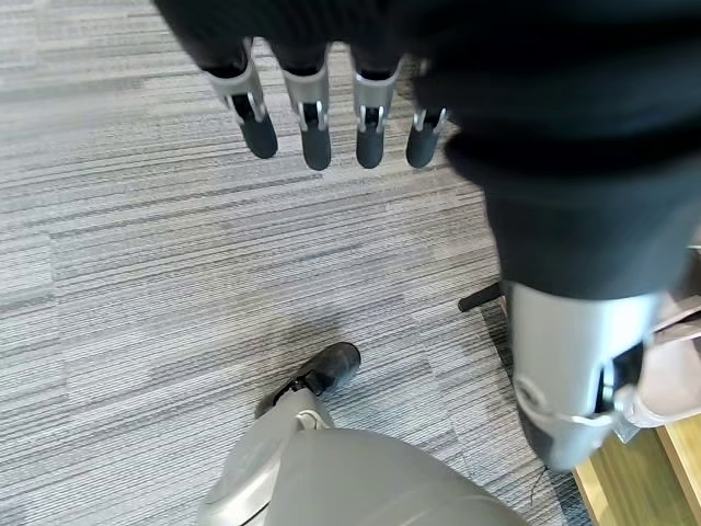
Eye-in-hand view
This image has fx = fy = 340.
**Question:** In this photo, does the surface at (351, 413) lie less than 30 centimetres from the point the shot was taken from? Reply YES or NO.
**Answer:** NO

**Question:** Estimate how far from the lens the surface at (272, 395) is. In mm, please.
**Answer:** 561 millimetres

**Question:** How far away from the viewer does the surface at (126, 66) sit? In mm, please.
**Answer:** 679 millimetres

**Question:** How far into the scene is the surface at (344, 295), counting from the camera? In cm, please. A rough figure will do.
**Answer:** 63 centimetres

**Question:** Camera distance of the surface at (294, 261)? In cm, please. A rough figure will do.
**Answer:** 63 centimetres

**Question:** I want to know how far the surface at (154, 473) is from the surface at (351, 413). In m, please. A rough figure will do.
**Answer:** 0.30 metres

